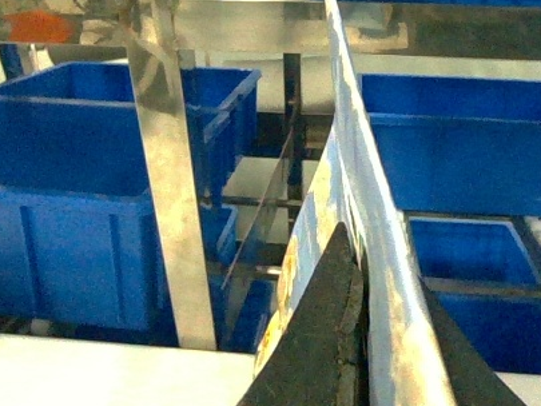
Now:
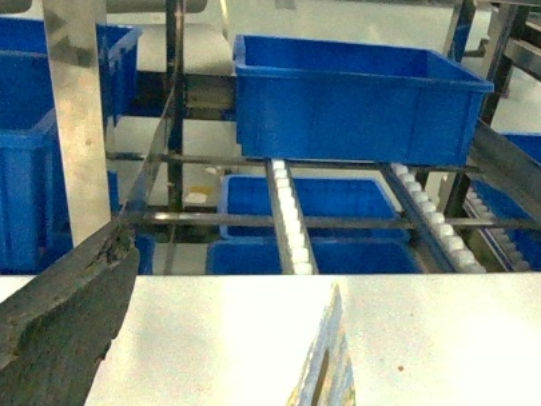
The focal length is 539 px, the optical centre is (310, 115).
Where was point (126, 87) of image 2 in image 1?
[245, 131]
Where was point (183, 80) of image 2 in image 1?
[301, 121]
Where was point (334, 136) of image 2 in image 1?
[458, 187]
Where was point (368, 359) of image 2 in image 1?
out of view
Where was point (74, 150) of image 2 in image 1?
[170, 229]
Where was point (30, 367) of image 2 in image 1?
on the gripper
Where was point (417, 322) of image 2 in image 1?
out of view
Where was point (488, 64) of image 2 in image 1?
out of view
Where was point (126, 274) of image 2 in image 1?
on the gripper
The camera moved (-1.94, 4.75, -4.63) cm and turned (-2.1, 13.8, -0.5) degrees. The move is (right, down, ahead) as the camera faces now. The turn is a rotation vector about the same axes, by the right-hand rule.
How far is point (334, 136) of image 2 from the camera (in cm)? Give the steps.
Match in image 1: (458, 187)
Lens distortion: small
Without the rotation = (458, 187) rotated by (2.1, -13.8, 0.5) degrees = (324, 165)
Parallax in y = 165 - 136 = 29 px
Pixels from centre = 165 - 115 = 50 px
Depth = (focal length * move down - pixels from centre * move ahead) / parallax = (539 * 4.75 - 50 * (-4.63)) / 29 = (2560.25 - (-231.5)) / 29 = 2791.75 / 29 = 96.3 cm
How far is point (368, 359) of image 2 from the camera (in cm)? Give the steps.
Match in image 1: out of view, so can't triangulate
Estimated depth: about 48.4 cm
